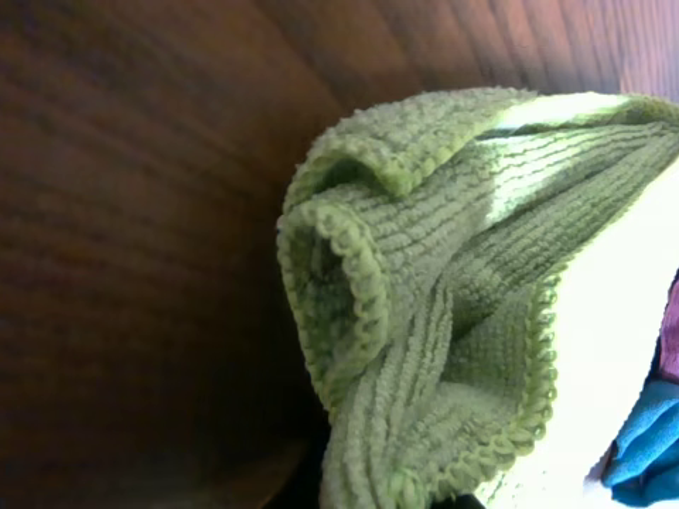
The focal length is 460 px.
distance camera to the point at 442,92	0.084 meters
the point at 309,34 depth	0.066 meters
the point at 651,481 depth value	0.427 meters
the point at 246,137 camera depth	0.064 meters
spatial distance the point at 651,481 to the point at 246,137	0.540 meters
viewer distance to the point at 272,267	0.074 meters
